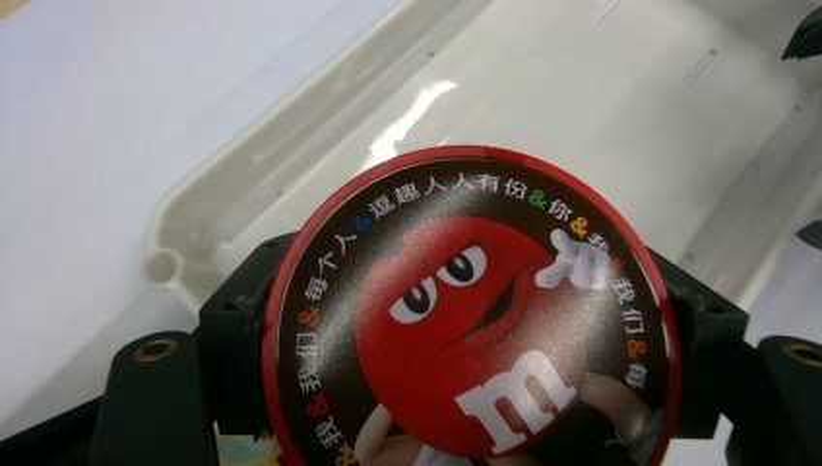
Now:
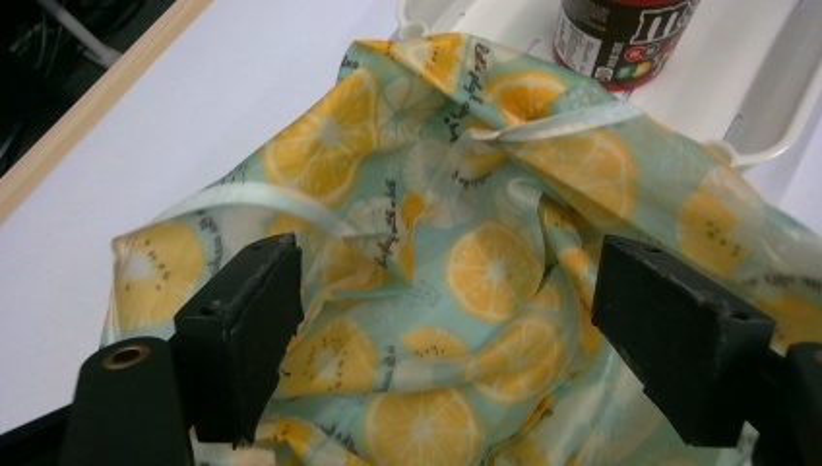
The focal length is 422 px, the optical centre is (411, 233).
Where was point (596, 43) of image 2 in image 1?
hidden
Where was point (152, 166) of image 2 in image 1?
out of view
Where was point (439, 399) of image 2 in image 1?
out of view
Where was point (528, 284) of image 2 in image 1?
out of view
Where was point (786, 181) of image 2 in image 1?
out of view
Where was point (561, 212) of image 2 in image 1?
out of view
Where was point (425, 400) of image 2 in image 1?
out of view
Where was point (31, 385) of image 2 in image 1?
out of view
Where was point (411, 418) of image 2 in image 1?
out of view
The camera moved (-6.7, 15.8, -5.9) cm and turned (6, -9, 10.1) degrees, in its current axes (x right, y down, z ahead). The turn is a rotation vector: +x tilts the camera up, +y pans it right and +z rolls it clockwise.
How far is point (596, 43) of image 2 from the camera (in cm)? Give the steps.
In image 1: hidden, so can't triangulate
Estimated depth ≈ 21.2 cm
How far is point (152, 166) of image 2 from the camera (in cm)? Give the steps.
In image 1: out of view, so can't triangulate
Estimated depth ≈ 28.5 cm
